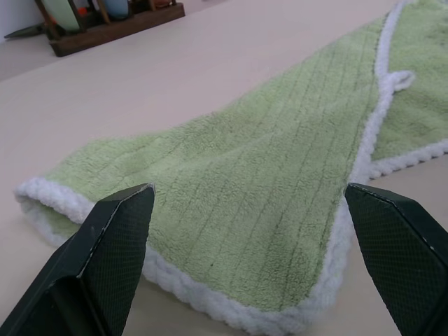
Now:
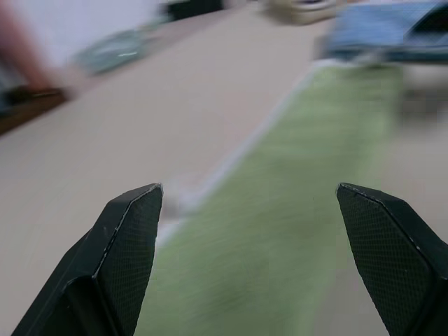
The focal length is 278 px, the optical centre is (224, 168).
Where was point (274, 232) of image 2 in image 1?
[391, 137]
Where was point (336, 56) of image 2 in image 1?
out of view
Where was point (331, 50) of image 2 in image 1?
out of view
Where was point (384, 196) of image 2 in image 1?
on the gripper
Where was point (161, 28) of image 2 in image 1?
out of view
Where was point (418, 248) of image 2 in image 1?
on the gripper
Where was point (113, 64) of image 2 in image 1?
out of view
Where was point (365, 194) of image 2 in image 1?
on the gripper
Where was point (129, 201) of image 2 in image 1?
on the gripper
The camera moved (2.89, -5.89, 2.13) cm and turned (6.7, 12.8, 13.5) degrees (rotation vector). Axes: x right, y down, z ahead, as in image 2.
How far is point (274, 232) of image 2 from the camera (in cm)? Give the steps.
In image 1: (391, 137)
Lens distortion: small
With the camera's turn undone = (391, 137) rotated by (-6.7, -12.8, -13.5) degrees = (308, 144)
Disparity in y = 144 − 232 = -88 px
Pixels from centre = 144 − 168 = -24 px
Depth = (focal length × move down − pixels from centre × move ahead) / disparity = (278 × (-5.89) − (-24) × 2.13) / (-88) = (-1637.42 − (-51.12)) / (-88) = -1586.3 / (-88) = 18.0 cm
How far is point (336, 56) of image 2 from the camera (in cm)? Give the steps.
In image 1: out of view, so can't triangulate
Depth by eye ≈ 36.1 cm
